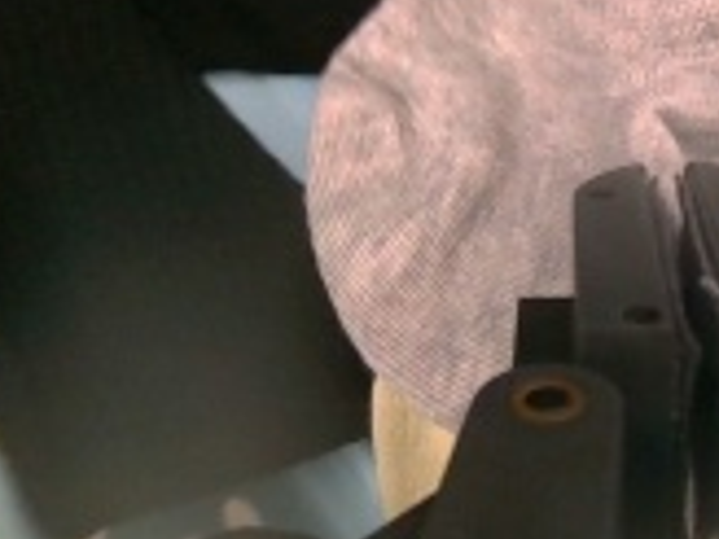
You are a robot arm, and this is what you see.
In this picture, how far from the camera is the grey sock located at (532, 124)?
About 5.3 inches
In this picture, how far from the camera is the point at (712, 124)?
About 4.9 inches
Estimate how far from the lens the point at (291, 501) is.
About 6.7 inches
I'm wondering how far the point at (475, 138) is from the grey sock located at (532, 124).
About 0.3 inches
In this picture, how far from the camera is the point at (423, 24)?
About 5.6 inches
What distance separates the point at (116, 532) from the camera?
About 5.5 inches
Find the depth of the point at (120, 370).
About 5.8 inches
